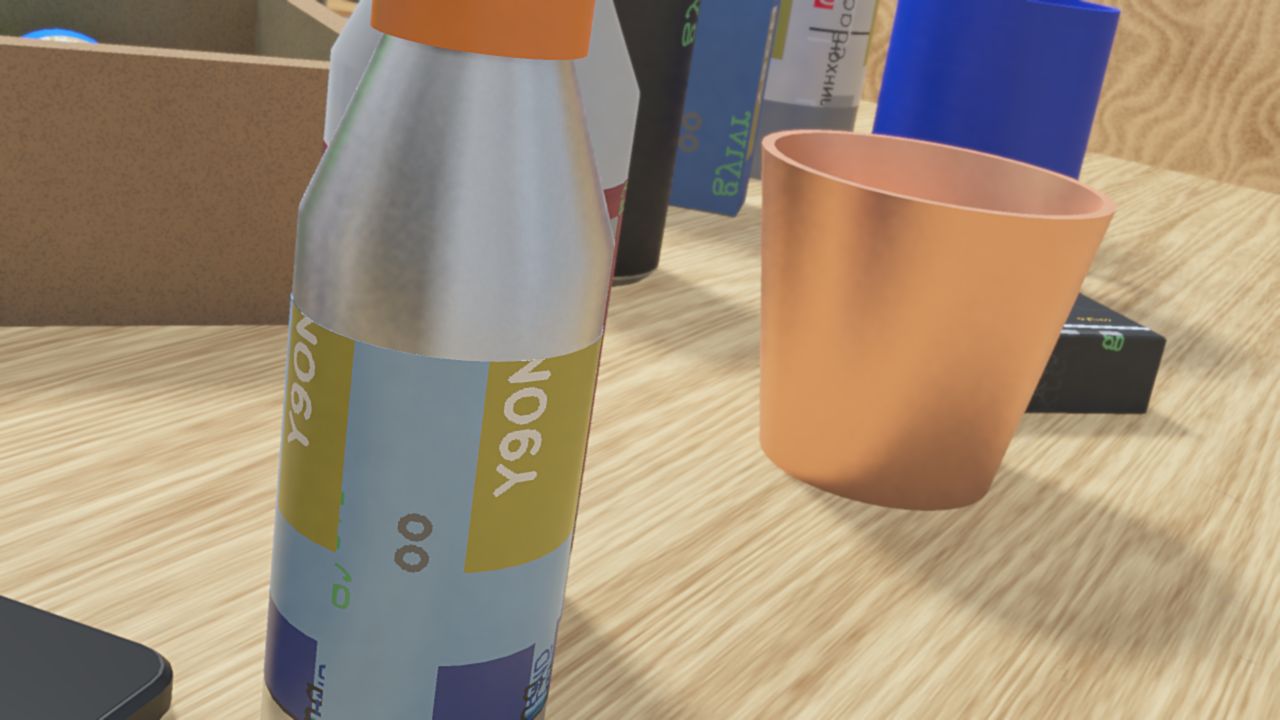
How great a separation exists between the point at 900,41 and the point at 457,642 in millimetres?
411

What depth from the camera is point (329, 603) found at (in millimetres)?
206

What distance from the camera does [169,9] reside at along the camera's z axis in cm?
55.6

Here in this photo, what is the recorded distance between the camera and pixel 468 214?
0.617ft

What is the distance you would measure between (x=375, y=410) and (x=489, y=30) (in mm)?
52

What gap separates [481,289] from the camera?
0.189 meters

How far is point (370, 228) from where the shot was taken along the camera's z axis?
189 mm

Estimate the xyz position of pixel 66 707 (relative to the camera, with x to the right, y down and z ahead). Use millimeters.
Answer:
(-87, 53, 221)

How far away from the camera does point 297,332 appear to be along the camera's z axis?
20.2cm

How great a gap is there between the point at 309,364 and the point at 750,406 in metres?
0.230

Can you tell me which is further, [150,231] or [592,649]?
[150,231]

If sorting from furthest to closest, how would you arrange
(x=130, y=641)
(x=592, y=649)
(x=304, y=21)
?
1. (x=304, y=21)
2. (x=592, y=649)
3. (x=130, y=641)

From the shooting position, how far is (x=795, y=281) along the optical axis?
1.158ft

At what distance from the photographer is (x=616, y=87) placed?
0.242 metres

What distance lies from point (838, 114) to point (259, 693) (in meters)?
0.542

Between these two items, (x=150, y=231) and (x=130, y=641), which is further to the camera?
(x=150, y=231)

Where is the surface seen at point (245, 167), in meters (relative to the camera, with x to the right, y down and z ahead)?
(-0.109, -0.053, 0.401)

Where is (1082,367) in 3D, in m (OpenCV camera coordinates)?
(0.136, 0.002, 0.448)

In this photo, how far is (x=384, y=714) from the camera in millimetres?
209

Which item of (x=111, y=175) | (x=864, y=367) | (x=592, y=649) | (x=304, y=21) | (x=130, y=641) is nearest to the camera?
(x=130, y=641)

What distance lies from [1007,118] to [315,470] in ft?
1.305

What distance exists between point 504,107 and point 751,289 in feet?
1.150

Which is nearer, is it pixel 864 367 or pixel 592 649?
pixel 592 649
